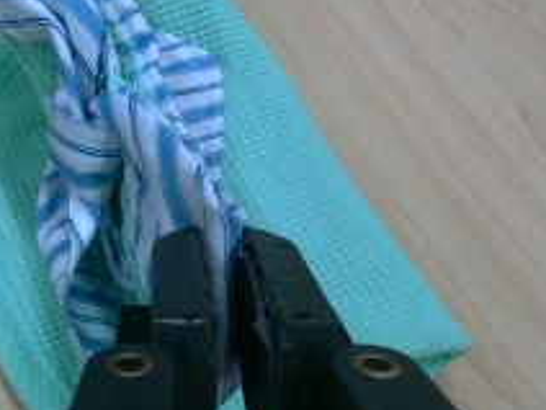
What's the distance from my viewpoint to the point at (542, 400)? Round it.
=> It's 19 centimetres away.
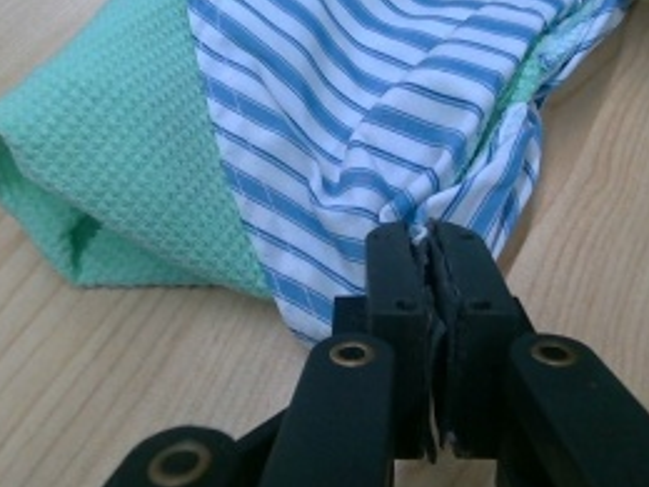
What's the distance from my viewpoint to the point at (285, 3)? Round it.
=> It's 14 centimetres away.
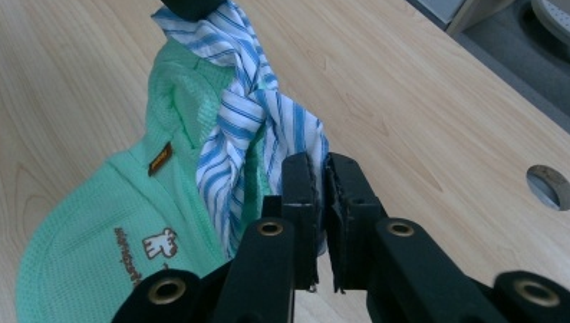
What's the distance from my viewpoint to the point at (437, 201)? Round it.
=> It's 27 centimetres away.
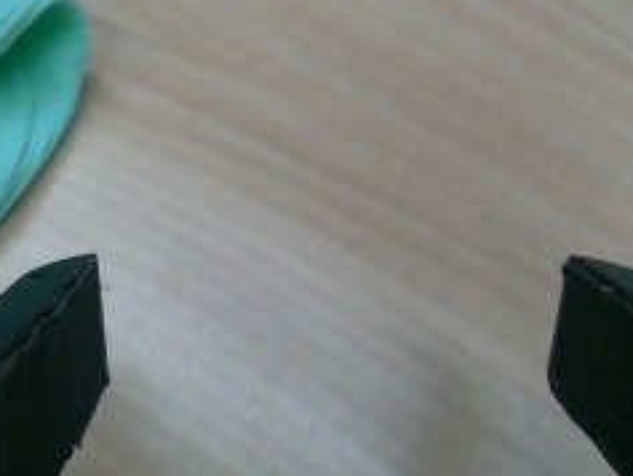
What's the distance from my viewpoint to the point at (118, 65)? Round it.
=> It's 15 centimetres away.
